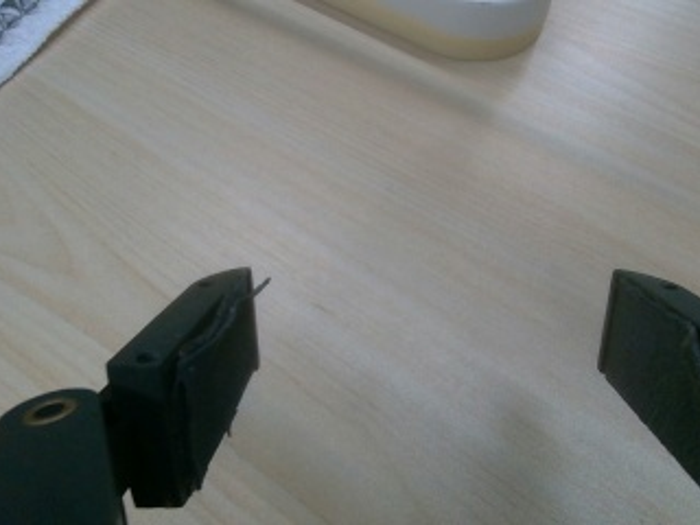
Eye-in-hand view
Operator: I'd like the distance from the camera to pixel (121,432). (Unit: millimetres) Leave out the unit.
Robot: 66
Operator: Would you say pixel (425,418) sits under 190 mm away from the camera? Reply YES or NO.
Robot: YES
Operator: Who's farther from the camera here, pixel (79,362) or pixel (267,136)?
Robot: pixel (267,136)
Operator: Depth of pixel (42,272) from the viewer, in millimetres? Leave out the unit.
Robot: 153
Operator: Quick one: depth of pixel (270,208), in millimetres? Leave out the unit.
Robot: 158
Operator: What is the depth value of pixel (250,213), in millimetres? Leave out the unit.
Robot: 158
